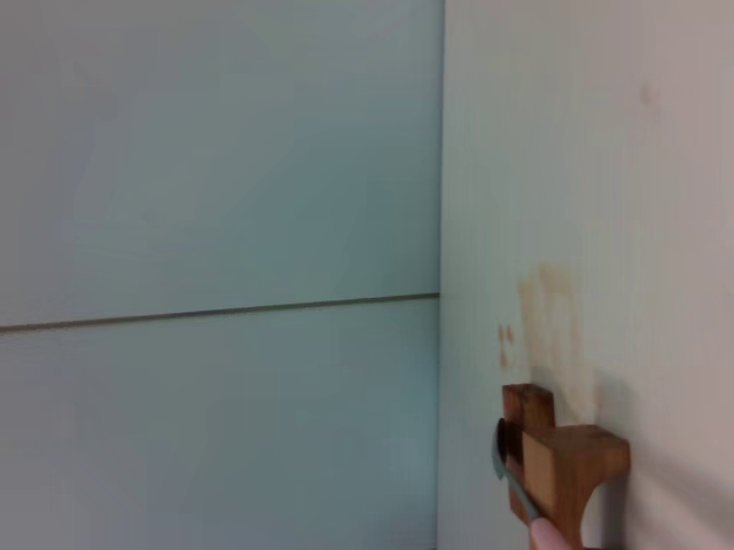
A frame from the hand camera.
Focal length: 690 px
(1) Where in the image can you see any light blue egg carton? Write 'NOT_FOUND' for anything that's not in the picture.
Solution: NOT_FOUND
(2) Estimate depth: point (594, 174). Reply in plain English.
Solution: Point (594, 174) appears at a camera distance of 26.8 cm.
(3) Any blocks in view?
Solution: yes
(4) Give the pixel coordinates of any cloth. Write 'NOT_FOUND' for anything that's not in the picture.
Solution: NOT_FOUND
